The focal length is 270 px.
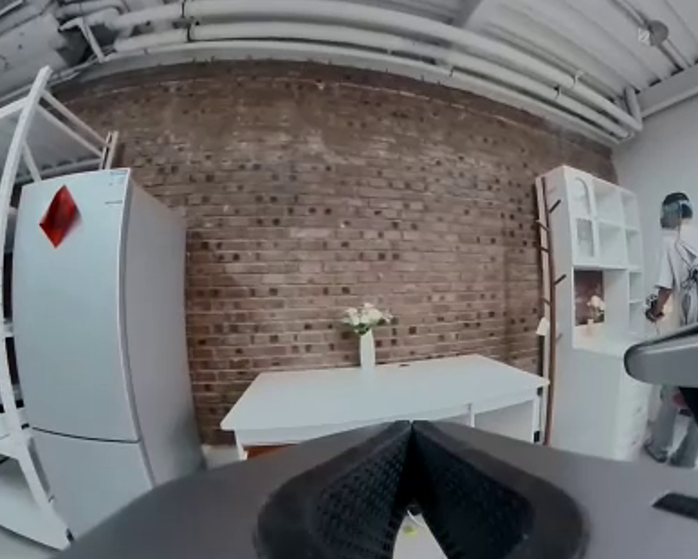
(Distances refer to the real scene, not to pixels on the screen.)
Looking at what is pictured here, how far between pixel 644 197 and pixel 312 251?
309.3cm

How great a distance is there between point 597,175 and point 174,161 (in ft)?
11.227

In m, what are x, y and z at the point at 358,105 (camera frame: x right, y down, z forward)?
(0.016, -1.096, 1.578)

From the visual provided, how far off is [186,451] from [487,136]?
2.613 metres

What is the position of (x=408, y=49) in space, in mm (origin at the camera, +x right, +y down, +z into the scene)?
(296, -1450, 1400)

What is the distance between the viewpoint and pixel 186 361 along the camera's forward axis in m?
1.283

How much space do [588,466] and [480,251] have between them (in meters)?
1.748

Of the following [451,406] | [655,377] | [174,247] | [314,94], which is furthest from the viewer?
[314,94]

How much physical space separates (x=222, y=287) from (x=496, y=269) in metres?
1.624

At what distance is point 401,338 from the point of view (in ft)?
4.884

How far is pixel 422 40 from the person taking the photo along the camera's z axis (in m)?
1.425

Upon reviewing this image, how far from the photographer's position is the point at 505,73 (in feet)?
4.705

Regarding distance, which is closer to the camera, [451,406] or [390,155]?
[451,406]

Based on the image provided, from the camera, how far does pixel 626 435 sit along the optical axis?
0.902 metres

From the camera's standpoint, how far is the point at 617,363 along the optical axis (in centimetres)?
95.0

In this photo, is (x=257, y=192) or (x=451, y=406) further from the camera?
(x=257, y=192)

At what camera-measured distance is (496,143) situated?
1705mm

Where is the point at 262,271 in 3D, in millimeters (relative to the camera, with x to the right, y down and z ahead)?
(-448, -42, 1431)

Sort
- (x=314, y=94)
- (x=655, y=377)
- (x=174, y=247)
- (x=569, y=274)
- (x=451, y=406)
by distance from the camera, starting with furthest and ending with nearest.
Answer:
(x=314, y=94) > (x=569, y=274) > (x=174, y=247) > (x=451, y=406) > (x=655, y=377)

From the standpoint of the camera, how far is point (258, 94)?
1.510 m

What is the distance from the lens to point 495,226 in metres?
1.628

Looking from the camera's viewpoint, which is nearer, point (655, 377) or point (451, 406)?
point (655, 377)

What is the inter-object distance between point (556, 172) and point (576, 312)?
1059mm
